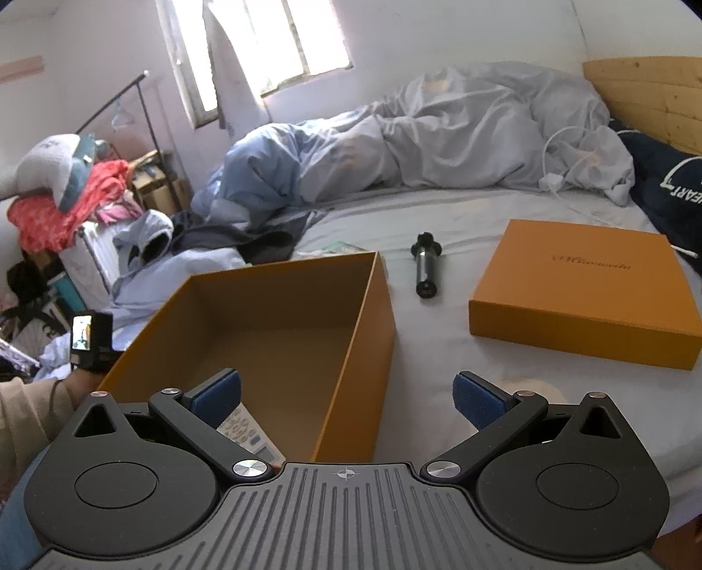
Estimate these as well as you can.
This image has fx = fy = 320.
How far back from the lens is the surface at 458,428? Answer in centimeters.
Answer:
That's 24.9cm.
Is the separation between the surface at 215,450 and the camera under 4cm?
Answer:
no
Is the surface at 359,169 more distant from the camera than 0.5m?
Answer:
yes
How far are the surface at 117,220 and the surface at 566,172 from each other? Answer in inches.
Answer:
Roughly 59.9in in a straight line.
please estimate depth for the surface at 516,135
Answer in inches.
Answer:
About 25.9in.
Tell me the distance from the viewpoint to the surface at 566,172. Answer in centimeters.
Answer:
63.1cm.
